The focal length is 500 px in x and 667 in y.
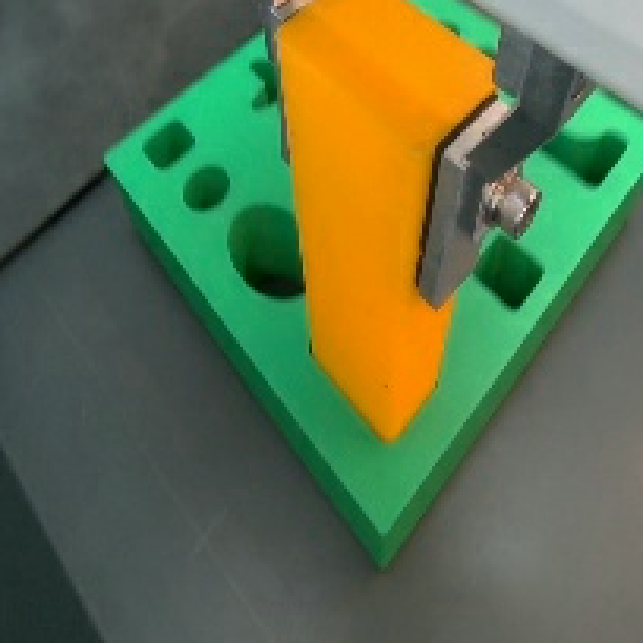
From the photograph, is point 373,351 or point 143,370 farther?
point 143,370

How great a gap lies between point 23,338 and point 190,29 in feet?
0.68

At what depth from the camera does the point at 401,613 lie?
0.22 meters

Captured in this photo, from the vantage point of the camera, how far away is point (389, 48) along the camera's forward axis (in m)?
0.12

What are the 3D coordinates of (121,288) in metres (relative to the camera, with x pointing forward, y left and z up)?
(0.316, 0.126, 0.016)

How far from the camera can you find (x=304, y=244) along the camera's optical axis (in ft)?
0.58

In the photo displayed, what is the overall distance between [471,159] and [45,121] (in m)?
0.32

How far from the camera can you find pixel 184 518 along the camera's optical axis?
0.25 meters

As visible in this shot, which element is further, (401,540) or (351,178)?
(401,540)

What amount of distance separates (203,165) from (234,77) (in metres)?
0.06

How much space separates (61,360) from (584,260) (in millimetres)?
299

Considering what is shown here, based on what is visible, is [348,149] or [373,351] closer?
[348,149]

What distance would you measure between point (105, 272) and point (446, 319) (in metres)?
0.23

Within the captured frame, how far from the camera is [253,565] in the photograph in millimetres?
239

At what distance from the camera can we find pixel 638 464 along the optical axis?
240mm

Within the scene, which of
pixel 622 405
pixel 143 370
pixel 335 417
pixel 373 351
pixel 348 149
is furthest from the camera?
pixel 143 370

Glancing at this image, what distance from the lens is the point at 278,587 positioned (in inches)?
9.20

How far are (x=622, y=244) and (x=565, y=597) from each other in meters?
0.17

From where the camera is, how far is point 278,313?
0.24 m

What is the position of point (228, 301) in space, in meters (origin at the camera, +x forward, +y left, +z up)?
(0.248, 0.046, 0.008)

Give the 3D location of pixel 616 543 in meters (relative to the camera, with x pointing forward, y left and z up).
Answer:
(0.226, -0.138, -0.078)

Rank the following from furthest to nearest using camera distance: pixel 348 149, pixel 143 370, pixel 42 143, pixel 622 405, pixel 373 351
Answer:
pixel 42 143, pixel 143 370, pixel 622 405, pixel 373 351, pixel 348 149

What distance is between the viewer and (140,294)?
1.025 ft
